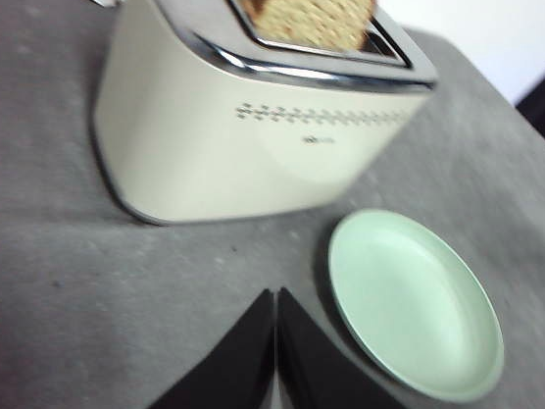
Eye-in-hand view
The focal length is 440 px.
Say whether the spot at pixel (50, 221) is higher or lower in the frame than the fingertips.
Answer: higher
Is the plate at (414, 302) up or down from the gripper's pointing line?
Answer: down
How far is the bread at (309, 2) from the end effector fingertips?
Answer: about 24.9 cm
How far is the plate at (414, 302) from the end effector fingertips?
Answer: about 38.1 cm
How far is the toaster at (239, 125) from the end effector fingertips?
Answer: about 19.1 cm
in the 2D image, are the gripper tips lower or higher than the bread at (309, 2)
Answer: lower
